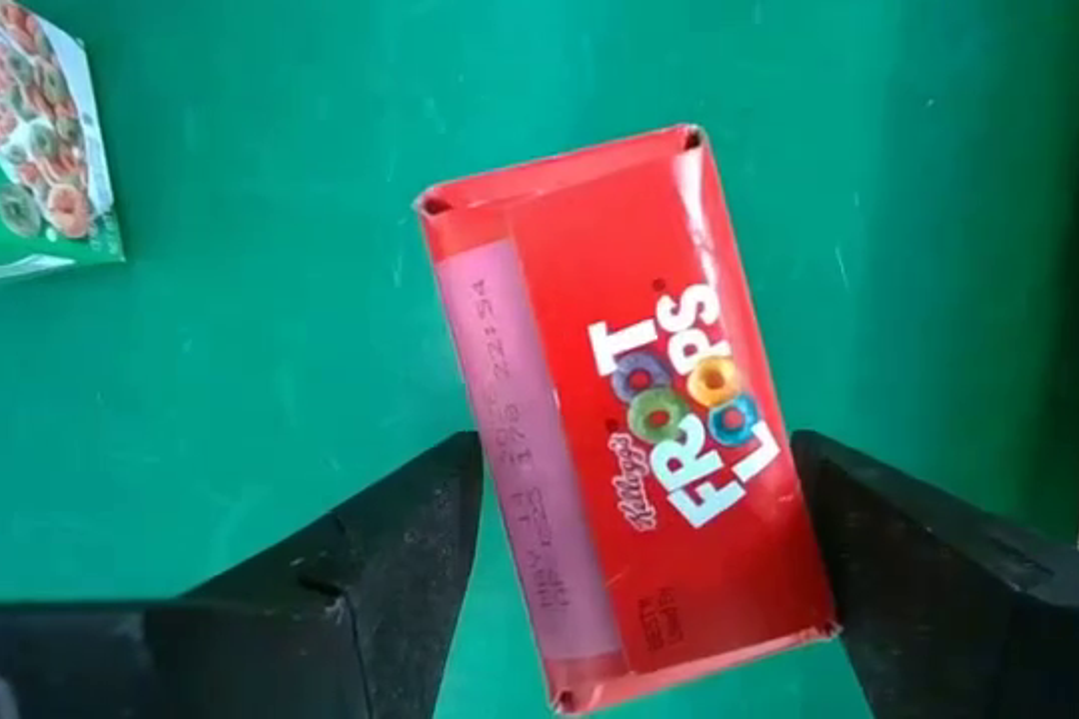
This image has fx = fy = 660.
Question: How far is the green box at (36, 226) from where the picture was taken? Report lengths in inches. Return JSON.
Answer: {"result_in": 6.7}

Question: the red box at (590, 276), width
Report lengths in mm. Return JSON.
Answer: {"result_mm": 38}

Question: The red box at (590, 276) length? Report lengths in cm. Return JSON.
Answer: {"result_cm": 6.8}

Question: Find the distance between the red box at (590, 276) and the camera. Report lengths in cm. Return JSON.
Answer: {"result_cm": 8.2}

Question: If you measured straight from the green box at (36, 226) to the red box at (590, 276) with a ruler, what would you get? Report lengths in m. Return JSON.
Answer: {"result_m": 0.172}

